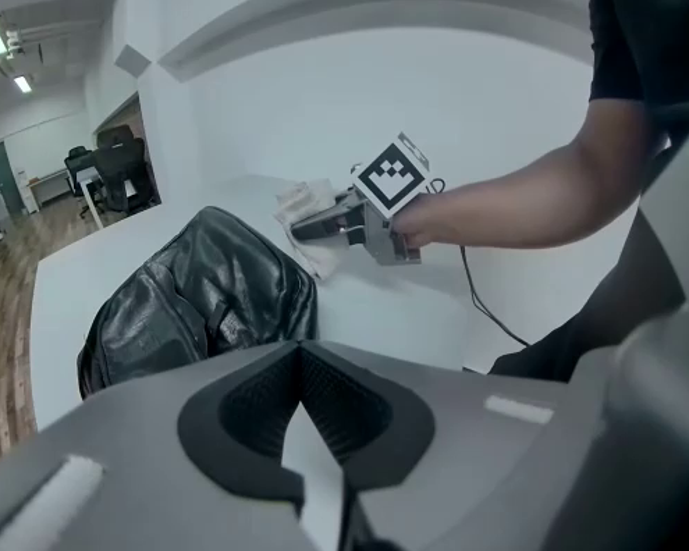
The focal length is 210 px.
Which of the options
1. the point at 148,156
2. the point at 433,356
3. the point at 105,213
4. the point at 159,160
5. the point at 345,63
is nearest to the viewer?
the point at 433,356

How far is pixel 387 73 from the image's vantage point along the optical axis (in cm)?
47.6

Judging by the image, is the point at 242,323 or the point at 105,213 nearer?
the point at 242,323

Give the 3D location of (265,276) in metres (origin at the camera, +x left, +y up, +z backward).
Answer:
(0.080, -0.002, -0.203)

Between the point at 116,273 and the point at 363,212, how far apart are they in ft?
1.659

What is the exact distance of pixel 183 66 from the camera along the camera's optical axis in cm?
63.9

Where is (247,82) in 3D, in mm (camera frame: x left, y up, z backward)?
(398, 859, -631)

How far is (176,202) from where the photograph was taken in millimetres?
574

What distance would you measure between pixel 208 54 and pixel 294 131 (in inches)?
28.84

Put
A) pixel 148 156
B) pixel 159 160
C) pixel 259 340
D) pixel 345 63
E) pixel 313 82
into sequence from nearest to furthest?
1. pixel 259 340
2. pixel 345 63
3. pixel 313 82
4. pixel 159 160
5. pixel 148 156

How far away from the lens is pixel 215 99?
73.4 cm

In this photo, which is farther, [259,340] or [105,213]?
[105,213]

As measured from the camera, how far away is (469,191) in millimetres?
216

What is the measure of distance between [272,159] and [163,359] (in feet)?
3.059

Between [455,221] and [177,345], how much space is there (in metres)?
0.353

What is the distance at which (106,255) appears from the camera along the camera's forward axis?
314 mm

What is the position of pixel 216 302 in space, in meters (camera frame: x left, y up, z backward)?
(0.145, -0.036, -0.214)

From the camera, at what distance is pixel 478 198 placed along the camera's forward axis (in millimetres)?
210

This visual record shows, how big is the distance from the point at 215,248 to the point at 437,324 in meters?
0.356

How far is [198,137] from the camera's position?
93.8 centimetres

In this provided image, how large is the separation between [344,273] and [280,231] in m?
0.211

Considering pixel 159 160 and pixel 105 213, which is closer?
pixel 159 160

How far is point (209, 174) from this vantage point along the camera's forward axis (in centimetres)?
109.0
